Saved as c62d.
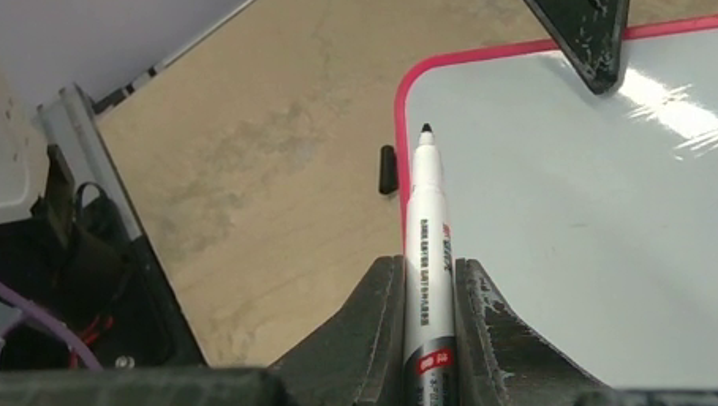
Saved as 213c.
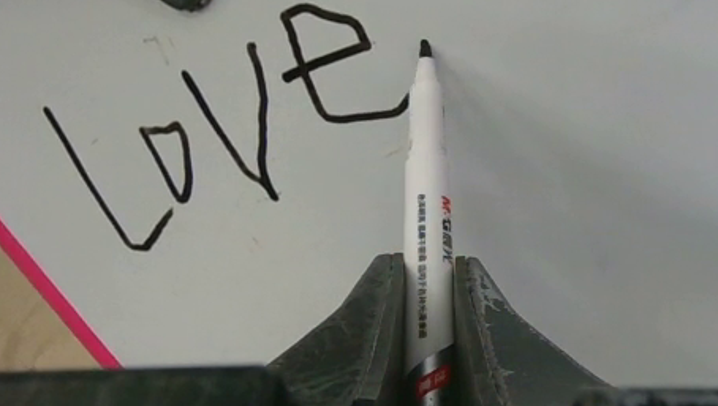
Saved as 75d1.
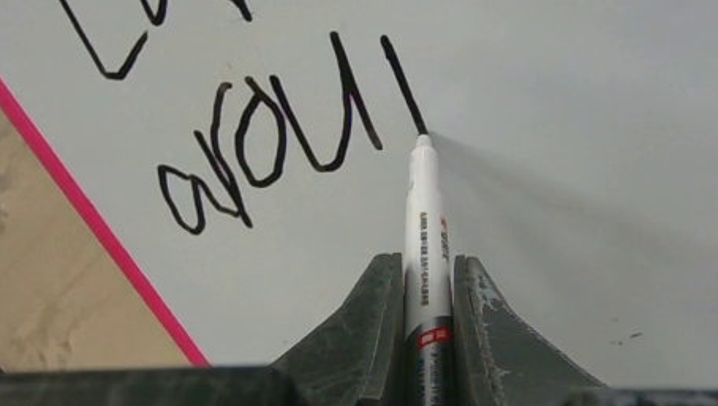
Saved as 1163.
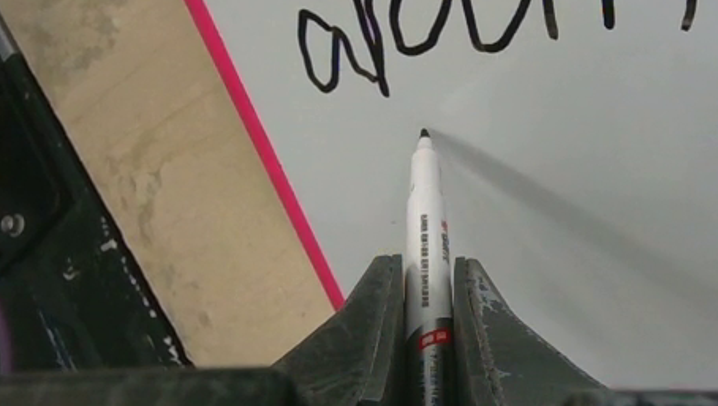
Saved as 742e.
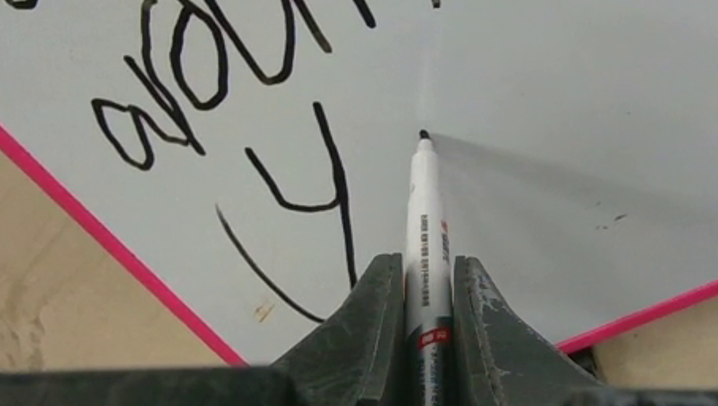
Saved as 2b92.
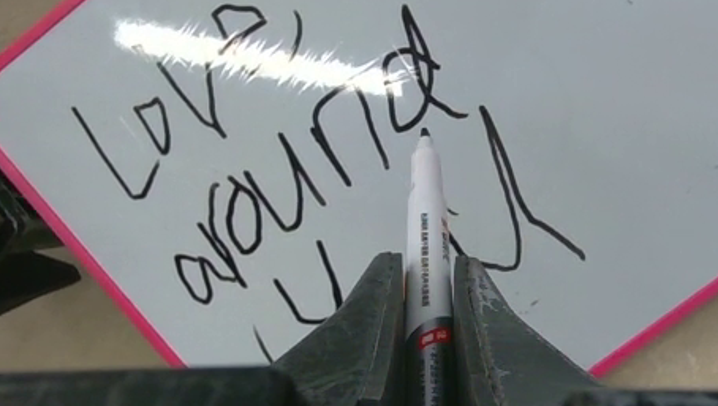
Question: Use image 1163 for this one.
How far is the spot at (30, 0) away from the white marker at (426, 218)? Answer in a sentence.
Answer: The spot at (30, 0) and the white marker at (426, 218) are 42.6 cm apart.

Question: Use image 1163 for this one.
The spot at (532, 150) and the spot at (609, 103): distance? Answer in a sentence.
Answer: In the real scene, the spot at (532, 150) and the spot at (609, 103) are separated by 2.6 cm, point to point.

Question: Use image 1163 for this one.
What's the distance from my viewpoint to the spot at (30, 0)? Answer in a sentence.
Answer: In camera coordinates, the spot at (30, 0) has a depth of 48.2 cm.

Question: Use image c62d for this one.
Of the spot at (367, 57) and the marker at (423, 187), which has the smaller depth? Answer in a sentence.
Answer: Weighing the spot at (367, 57) against the marker at (423, 187) for camera distance, the nearer is the marker at (423, 187).

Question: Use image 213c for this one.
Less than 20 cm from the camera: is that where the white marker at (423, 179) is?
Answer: yep

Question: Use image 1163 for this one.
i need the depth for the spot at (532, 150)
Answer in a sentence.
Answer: The range from the camera to the spot at (532, 150) is 18.7 cm.

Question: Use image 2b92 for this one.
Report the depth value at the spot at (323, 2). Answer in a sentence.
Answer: In camera coordinates, the spot at (323, 2) has a depth of 29.3 cm.

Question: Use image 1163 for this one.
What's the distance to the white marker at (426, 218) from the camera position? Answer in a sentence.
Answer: Measured from the camera, the white marker at (426, 218) is 15.7 cm away.

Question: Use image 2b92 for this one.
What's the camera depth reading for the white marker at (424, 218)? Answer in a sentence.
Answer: The z-distance from the camera to the white marker at (424, 218) is 15.5 cm.

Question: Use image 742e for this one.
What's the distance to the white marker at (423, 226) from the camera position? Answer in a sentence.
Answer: The scene depth at the white marker at (423, 226) is 15.7 cm.

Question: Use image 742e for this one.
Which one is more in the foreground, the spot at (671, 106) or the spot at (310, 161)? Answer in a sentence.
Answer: Comparing how far the spot at (671, 106) and the spot at (310, 161) are from the camera, the nearer is the spot at (671, 106).

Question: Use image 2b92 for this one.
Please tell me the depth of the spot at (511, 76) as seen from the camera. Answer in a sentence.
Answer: The spot at (511, 76) has a depth from the camera of 28.9 cm.

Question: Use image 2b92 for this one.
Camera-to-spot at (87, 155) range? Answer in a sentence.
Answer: Looking through the camera, the spot at (87, 155) is about 31.9 cm away.

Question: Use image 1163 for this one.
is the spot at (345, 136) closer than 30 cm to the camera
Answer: yep

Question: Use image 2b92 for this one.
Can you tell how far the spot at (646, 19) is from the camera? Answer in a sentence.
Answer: The distance between the lens and the spot at (646, 19) is 27.7 cm.

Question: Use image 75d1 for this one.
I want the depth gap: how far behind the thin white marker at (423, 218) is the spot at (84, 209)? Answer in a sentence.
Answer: Measured from the camera, the spot at (84, 209) sits behind the thin white marker at (423, 218) by 8.2 cm.

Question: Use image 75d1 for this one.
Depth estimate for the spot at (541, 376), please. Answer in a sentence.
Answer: Seen from the camera, the spot at (541, 376) lies at a depth of 8.4 cm.

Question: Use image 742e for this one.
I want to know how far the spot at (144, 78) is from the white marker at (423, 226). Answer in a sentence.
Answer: Taking depth into account, the spot at (144, 78) and the white marker at (423, 226) are 9.2 cm apart.

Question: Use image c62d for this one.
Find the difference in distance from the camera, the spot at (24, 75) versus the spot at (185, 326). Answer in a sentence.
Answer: The range offset of the spot at (24, 75) beyond the spot at (185, 326) is 20.3 cm.

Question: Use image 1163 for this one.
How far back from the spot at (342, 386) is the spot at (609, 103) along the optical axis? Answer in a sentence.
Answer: The spot at (609, 103) is more remote from the camera than the spot at (342, 386) by 8.2 cm.

